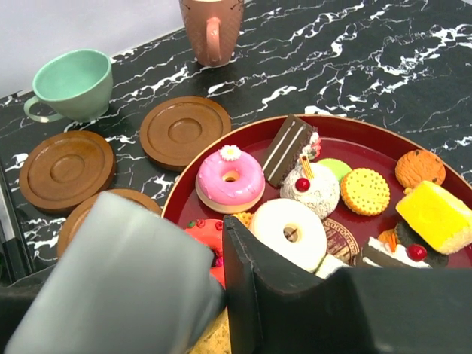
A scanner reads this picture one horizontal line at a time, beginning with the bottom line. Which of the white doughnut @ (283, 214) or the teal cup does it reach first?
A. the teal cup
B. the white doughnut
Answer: B
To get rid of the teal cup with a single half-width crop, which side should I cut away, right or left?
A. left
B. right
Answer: A
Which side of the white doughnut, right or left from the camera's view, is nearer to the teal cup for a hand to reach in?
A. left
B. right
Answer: A
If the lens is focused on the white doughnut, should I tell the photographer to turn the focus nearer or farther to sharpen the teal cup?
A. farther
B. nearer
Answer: A
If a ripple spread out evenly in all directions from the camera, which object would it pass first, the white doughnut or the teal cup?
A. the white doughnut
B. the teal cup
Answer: A
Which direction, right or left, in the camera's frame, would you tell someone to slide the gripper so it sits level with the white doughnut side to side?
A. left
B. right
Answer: B
